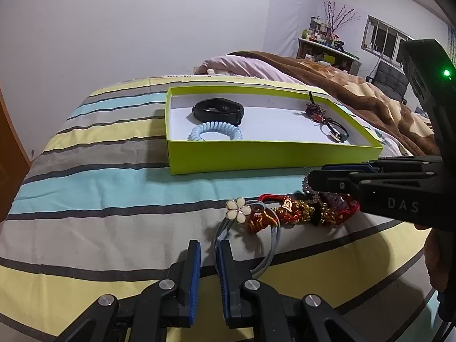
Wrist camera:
The span of the white flower from edge to edge is 1.7 cm.
Measured point to point, the striped bedspread at [99, 218] and the white flower at [238, 211] are 10.7 cm apart.
